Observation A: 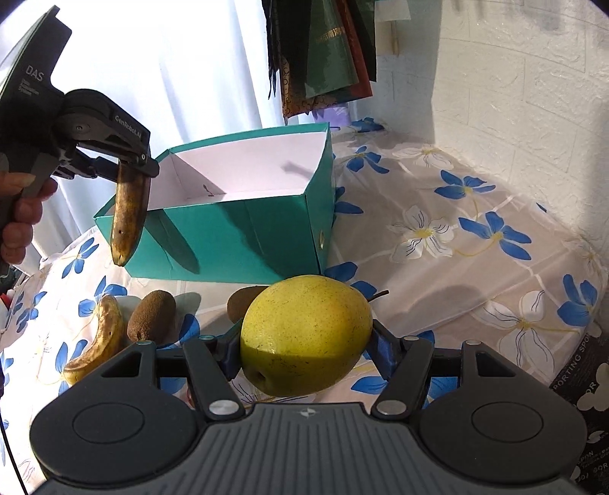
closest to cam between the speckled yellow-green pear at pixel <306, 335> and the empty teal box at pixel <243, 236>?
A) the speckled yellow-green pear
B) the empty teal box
A
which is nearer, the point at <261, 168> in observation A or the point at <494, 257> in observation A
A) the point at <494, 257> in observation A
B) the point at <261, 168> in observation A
A
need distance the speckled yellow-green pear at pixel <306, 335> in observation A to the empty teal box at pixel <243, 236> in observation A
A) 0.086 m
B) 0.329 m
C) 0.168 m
C
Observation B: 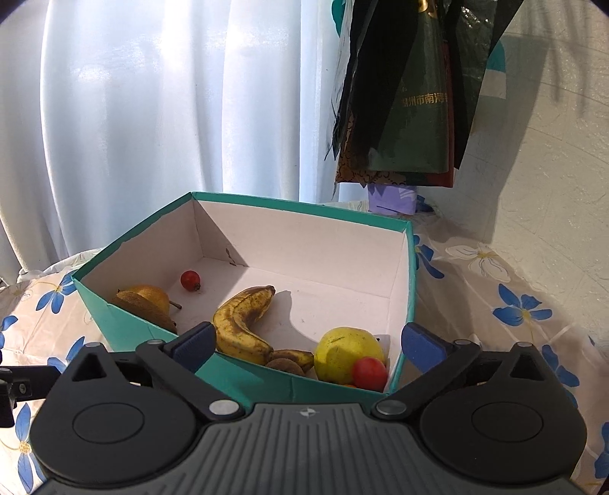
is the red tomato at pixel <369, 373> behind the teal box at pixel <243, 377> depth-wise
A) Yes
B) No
A
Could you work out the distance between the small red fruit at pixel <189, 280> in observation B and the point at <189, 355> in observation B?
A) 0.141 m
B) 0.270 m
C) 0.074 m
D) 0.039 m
B
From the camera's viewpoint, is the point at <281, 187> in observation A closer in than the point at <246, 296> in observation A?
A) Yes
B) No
B
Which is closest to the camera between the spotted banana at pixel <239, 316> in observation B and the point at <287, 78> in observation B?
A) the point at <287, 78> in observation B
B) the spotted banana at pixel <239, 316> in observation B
B
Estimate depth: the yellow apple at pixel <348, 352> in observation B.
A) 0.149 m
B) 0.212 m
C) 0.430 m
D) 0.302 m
B
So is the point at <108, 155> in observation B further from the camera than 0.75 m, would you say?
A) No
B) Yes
A
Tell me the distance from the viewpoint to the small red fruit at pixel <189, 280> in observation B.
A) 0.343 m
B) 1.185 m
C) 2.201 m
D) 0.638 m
A
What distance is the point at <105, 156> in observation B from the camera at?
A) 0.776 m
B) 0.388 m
B
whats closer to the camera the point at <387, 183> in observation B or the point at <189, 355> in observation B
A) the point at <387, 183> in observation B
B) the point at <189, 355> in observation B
B
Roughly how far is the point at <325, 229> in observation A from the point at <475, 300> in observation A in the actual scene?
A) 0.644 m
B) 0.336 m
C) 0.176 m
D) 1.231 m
C
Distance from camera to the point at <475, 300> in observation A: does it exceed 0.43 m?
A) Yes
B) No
B
